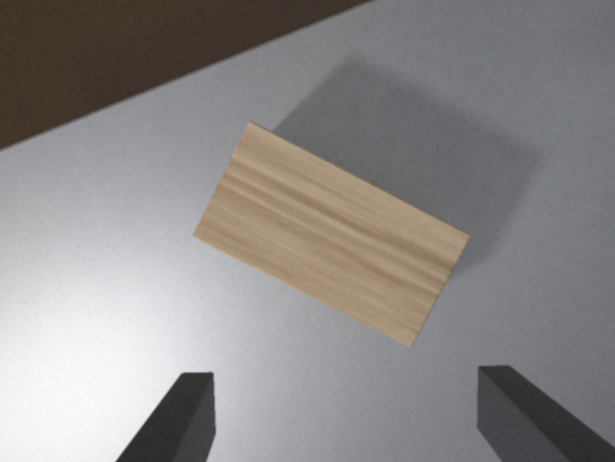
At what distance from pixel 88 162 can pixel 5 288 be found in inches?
3.71

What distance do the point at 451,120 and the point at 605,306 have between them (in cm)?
15.1

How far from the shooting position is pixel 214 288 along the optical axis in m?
0.302

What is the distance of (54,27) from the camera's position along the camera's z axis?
1154 mm

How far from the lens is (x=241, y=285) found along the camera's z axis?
30.2cm

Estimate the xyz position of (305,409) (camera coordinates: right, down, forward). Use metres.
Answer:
(-0.001, 0.113, 0.306)

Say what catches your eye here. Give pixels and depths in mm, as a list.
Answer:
- block (331, 234): 230 mm

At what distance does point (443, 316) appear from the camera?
0.994ft

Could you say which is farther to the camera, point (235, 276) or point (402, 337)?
point (235, 276)

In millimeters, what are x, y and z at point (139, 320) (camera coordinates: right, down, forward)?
(-105, 56, 303)

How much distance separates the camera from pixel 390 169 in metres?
0.298

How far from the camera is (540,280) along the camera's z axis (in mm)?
301

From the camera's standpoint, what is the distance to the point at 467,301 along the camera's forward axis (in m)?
0.302

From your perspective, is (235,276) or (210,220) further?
(235,276)

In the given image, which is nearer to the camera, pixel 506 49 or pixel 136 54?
pixel 506 49

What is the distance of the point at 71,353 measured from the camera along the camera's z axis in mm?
305

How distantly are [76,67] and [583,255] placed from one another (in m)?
1.194

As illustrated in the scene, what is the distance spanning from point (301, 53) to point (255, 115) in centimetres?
4.6
